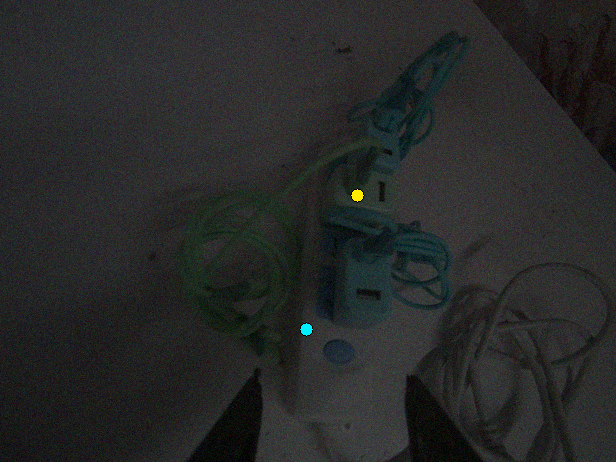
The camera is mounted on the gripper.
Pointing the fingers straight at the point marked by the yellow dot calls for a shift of 1.6 centimeters right and 3.6 centimeters up.
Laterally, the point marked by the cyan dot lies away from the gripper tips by 1.5 centimeters left.
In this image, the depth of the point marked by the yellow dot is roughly 15.8 centimeters.
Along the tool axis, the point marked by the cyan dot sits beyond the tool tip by 5.8 centimeters.
